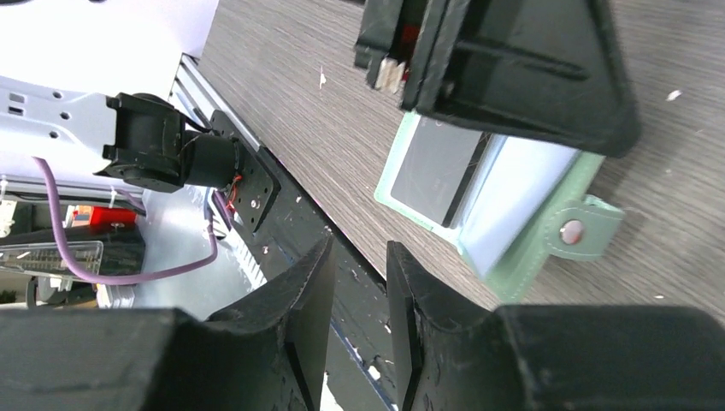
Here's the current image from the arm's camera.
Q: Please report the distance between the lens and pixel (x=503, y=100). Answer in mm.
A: 125 mm
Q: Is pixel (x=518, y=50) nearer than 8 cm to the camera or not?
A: nope
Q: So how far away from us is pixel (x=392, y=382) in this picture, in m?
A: 0.274 m
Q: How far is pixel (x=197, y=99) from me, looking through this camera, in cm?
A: 57.7 cm
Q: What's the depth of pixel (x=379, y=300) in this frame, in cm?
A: 29.1 cm
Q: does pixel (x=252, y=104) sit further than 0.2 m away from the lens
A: yep
